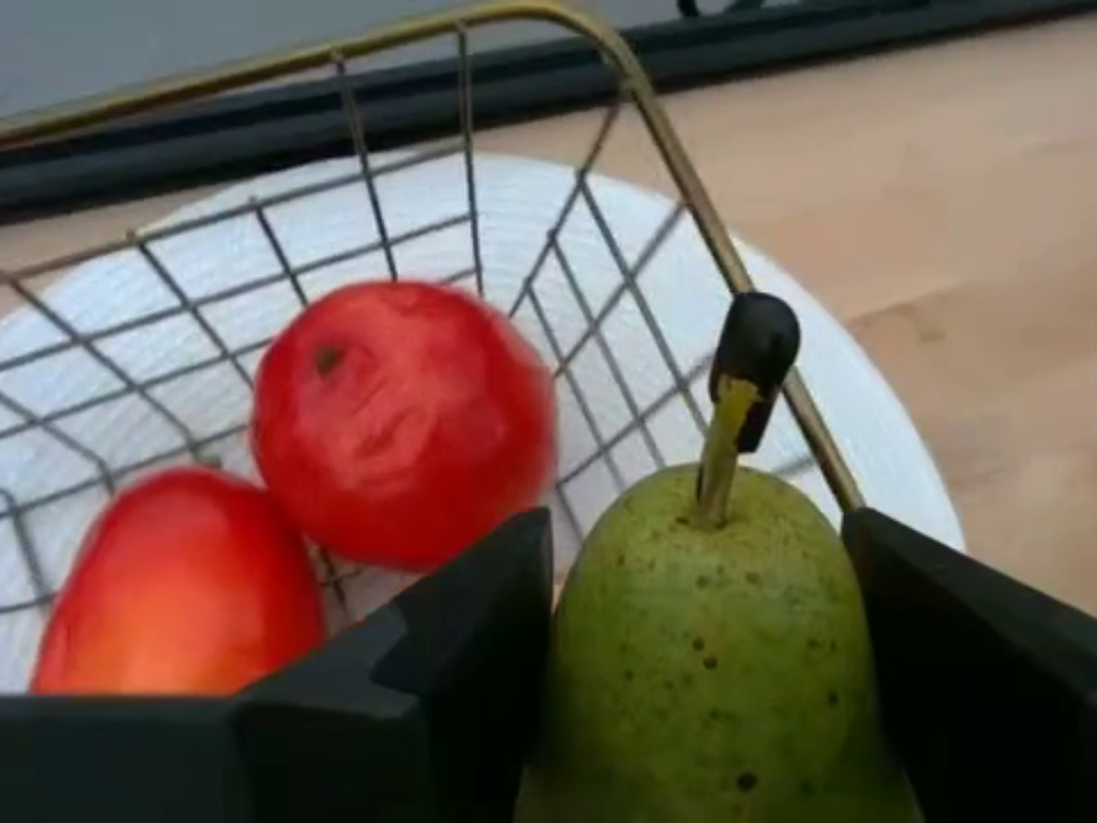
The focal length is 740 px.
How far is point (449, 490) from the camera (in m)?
0.175
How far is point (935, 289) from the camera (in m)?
0.305
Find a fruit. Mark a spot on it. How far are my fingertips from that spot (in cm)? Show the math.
Where the fingertips would meet: at (693, 547), depth ≈ 11.0 cm
Fruit: at (403, 437), depth ≈ 17.0 cm
Ahead = object depth − fingertip depth = 17.0 − 11.0 = 6.0 cm
Right of the fingertips ≈ -6.1 cm
Down from the fingertips ≈ -1.5 cm
Distance = √(ahead² + right² + down²) = √(6.0² + (-6.1)² + (-1.5)²) = 8.7 cm
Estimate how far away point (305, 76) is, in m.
0.260
